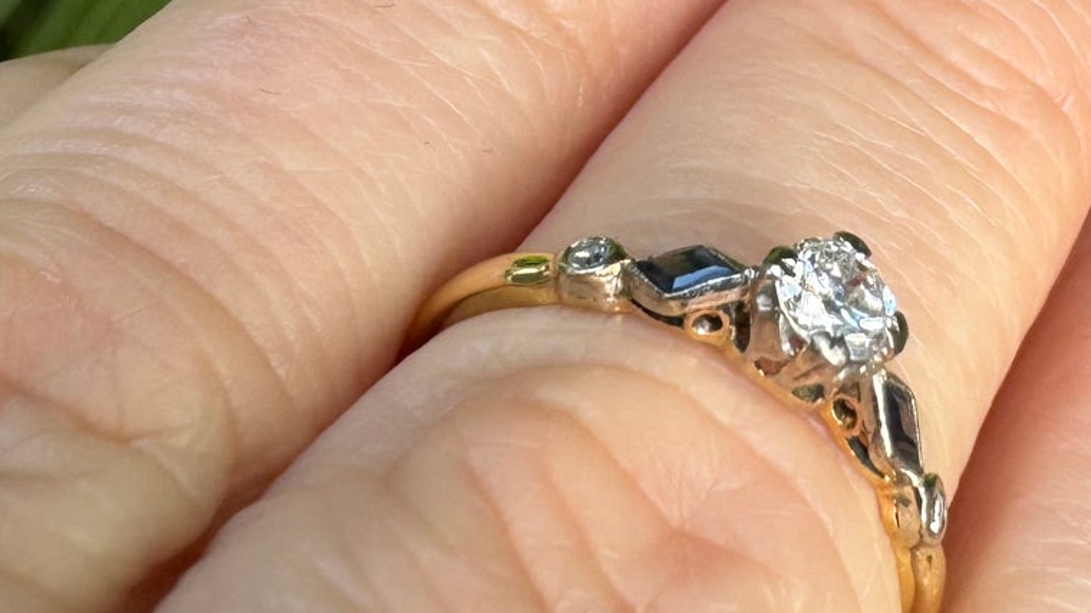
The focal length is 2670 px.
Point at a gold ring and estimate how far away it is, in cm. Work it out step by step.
Position in the image: (775, 343)
Edges: (488, 260), (948, 503)
Size in pixels = sqrt((948 - 488)^2 + (503 - 260)^2) = 520 px
Real size: about 1.9 cm
Depth = focal length * real size / size in pixels = 2670 * 1.9 / 520 = 9.8 cm
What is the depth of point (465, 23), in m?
0.11
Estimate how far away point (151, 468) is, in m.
0.09
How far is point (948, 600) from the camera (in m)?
0.10
